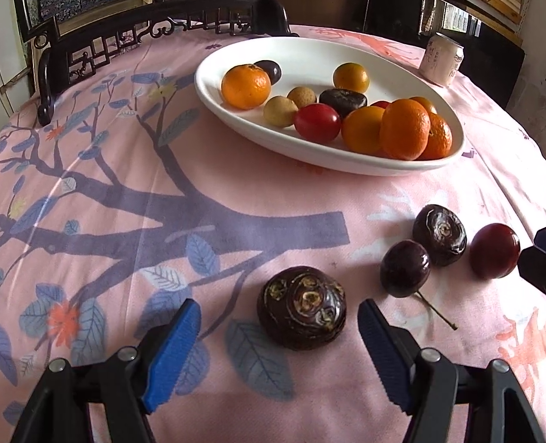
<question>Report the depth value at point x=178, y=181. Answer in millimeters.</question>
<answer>165</answer>
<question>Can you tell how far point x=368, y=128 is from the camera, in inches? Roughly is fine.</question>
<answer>6</answer>
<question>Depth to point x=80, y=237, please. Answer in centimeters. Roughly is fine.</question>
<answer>14</answer>
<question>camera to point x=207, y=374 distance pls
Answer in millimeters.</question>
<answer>103</answer>
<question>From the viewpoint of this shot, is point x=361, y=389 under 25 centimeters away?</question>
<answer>Yes.</answer>
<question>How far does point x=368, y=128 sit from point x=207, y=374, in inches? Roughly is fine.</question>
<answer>7</answer>
